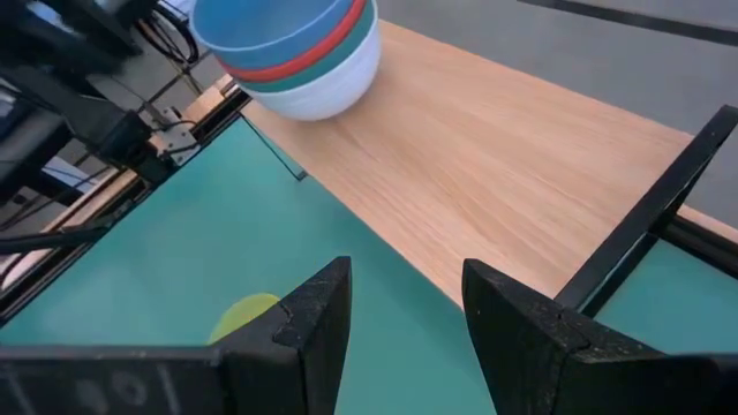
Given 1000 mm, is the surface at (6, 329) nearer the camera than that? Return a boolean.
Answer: True
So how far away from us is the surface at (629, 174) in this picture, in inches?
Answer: Around 10.3 in.
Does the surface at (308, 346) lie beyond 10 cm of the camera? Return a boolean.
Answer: False
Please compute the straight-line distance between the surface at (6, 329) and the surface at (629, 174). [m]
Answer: Close to 0.919 m.
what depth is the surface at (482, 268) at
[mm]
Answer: I'd say 95 mm.
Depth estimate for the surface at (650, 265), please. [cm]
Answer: Roughly 36.6 cm from the viewpoint.
